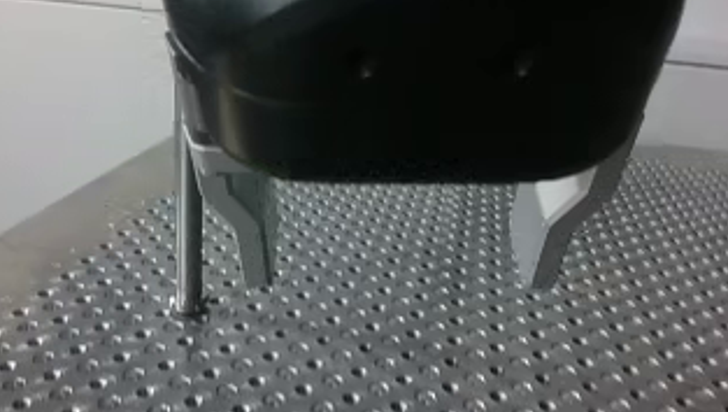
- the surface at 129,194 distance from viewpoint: 47.8 cm
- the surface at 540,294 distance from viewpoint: 39.2 cm
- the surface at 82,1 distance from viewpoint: 126.1 cm
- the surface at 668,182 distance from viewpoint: 61.6 cm
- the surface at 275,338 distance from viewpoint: 32.4 cm
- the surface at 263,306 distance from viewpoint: 35.0 cm
